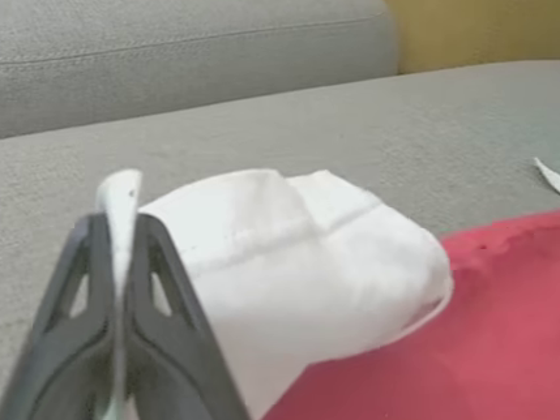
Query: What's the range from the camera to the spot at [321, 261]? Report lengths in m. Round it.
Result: 0.15 meters
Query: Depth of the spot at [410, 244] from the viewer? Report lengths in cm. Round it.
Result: 18 centimeters
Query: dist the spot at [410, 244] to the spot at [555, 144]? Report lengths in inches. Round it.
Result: 12 inches
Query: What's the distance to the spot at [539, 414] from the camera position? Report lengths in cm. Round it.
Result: 23 centimeters
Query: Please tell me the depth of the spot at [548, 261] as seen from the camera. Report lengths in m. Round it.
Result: 0.31 meters
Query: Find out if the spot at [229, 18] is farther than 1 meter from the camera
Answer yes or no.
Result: no
